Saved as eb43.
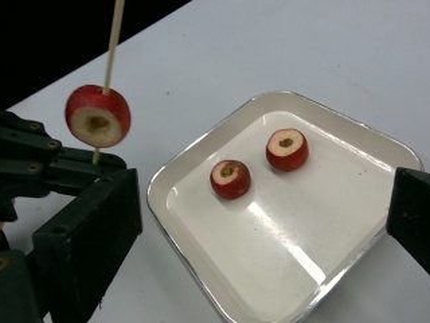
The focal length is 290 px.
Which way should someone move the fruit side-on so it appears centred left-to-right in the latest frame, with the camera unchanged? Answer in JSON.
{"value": "right"}
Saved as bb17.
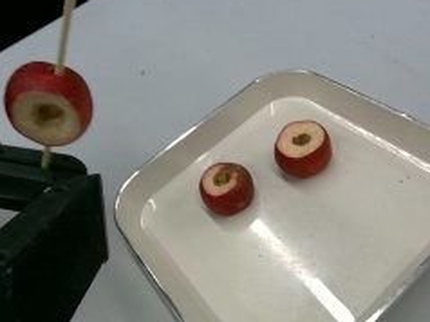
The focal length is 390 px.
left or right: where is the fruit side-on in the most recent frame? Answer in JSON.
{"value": "left"}
